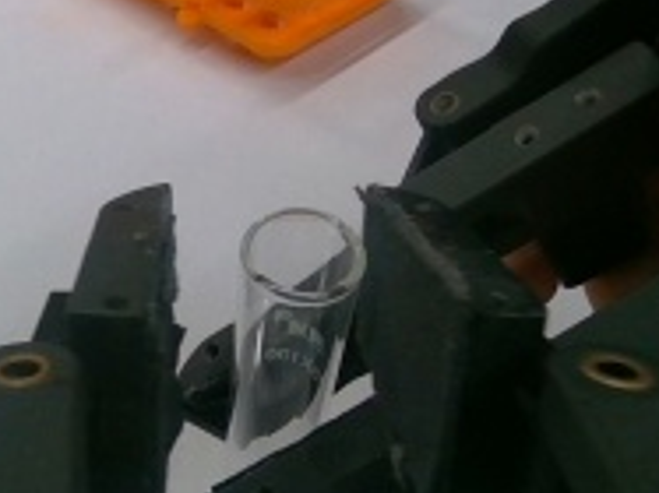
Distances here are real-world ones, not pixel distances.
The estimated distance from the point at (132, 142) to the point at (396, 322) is 244 millimetres.
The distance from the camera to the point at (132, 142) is 317 millimetres.
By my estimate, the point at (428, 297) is 88 millimetres from the camera.
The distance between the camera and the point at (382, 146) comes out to 348 millimetres.
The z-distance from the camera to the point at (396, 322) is 97 millimetres.
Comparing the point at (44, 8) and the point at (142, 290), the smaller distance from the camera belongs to the point at (142, 290).
